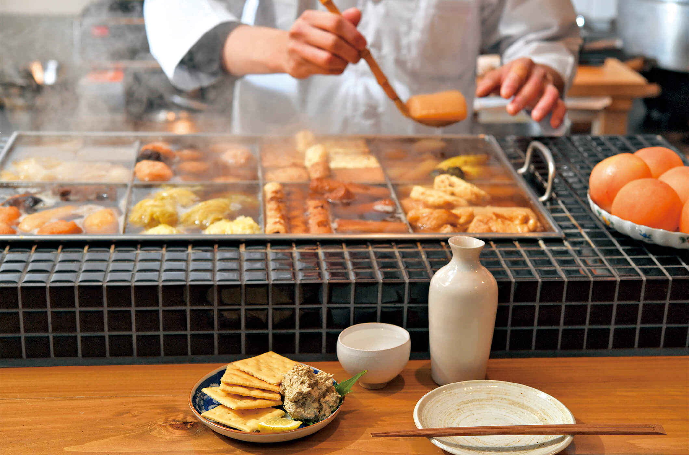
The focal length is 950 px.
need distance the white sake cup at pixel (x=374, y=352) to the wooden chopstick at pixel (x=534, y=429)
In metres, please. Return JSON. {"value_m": 0.153}
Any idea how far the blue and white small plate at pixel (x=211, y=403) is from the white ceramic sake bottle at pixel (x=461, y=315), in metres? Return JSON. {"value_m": 0.224}
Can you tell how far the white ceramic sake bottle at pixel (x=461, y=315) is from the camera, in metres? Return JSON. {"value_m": 0.810}
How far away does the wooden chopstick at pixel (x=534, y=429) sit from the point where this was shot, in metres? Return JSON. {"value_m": 0.744}
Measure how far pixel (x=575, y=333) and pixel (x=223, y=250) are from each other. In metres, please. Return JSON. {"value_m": 0.352}
